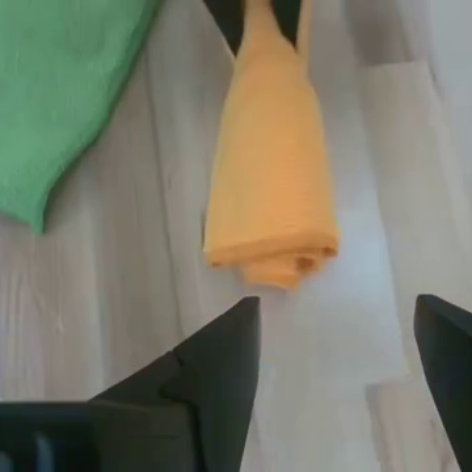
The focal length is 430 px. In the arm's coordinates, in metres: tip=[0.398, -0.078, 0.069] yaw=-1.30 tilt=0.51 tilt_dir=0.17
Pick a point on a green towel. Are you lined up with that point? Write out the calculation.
Green towel: pixel (3, 71)
Where the gripper would land: (311, 306)
Offset right in the picture ≈ -0.143 m
Offset up in the picture ≈ 0.107 m
Picture right, in the arm's axes = (cos(yaw), sin(yaw)) = (cos(-1.30), sin(-1.30)) = (0.267, -0.964)
Picture up, in the arm's axes = (-sin(yaw), cos(yaw)) = (0.964, 0.267)
Move = offset right * picture right + offset up * picture up = -0.143 * (0.267, -0.964) + 0.107 * (0.964, 0.267) = (0.065, 0.166) m
Target = tip + move = (0.398, -0.078) + (0.065, 0.166) = (0.463, 0.088) m
Length of the move = sqrt(0.065^2 + 0.166^2) = 0.178 m
Lined up (within 0.02 m)? 0.178 >= 0.02, so no
